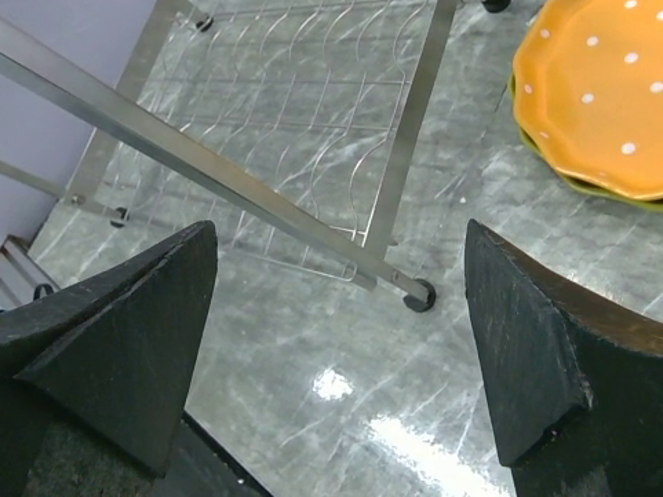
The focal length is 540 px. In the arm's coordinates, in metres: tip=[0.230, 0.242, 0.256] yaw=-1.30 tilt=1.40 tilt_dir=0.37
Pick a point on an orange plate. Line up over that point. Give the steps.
Orange plate: at (651, 65)
Where the gripper would land: (552, 362)
Offset right in the image ≈ 0.099 m
Offset up in the image ≈ 0.173 m
Image right, in the arm's axes = (cos(yaw), sin(yaw)) = (cos(-1.30), sin(-1.30)) = (0.267, -0.964)
Image up, in the arm's axes = (-sin(yaw), cos(yaw)) = (0.964, 0.267)
Move = offset right × image right + offset up × image up = 0.099 × (0.267, -0.964) + 0.173 × (0.964, 0.267) = (0.193, -0.049) m
Goal = tip + move = (0.230, 0.242) + (0.193, -0.049) = (0.423, 0.193) m
Distance to move = √(0.193² + (-0.049)²) = 0.199 m
Lined up before the move (within 0.02 m)? 0.199 ≥ 0.02, so no
